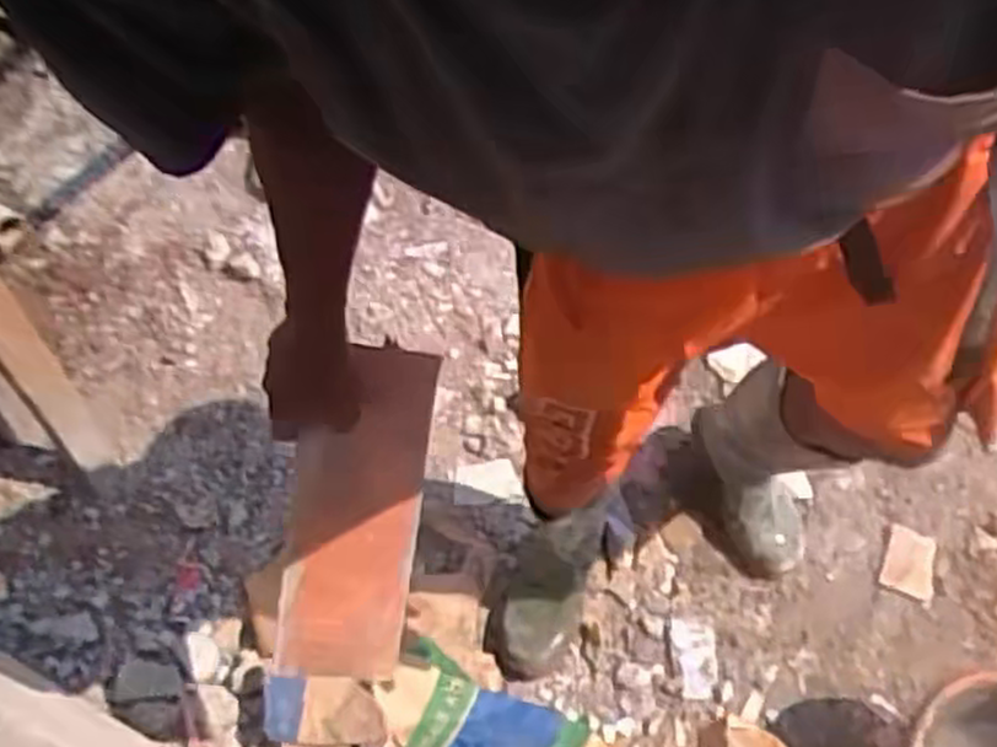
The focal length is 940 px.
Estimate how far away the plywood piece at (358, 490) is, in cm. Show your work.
Endpoints: (377, 347), (330, 675)
Actual size: about 28.8 cm
Size in the image = sqrt((377 - 330)^2 + (675 - 347)^2) = 331 px
Distance = focal length * actual size / size in the image = 940 * 28.8 / 331 = 81.8 cm
